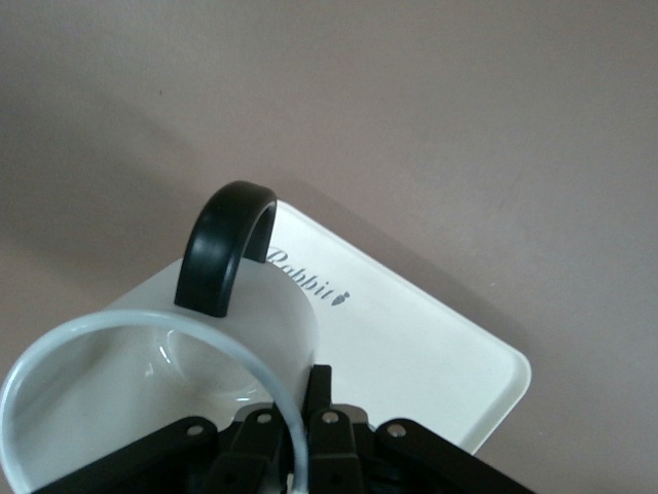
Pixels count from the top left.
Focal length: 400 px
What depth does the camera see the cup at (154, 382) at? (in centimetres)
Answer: Around 17.8 cm
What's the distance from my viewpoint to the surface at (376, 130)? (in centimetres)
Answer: Around 30.0 cm
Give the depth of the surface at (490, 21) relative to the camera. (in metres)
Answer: Around 0.287 m
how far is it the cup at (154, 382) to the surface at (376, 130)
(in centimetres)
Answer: Around 22.4 cm
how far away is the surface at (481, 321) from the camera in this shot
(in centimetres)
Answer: Around 34.8 cm
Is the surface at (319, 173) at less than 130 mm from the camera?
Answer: No
